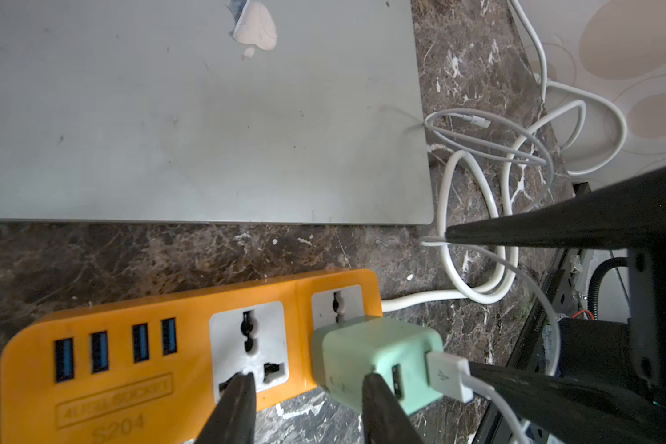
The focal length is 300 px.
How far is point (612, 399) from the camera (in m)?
0.117
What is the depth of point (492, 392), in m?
0.111
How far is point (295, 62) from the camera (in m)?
0.184
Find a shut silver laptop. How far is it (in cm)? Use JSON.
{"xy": [159, 94], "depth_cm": 13.8}
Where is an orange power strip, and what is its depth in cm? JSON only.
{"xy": [115, 394], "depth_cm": 10.1}
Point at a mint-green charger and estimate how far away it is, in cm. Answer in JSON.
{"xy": [364, 347], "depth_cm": 11.5}
